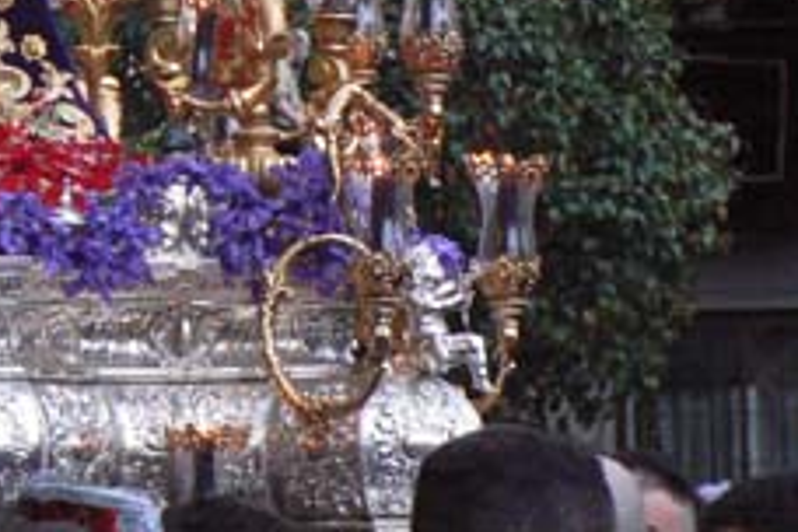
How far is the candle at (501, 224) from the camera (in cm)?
1411.7
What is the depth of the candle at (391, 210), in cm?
1393.0
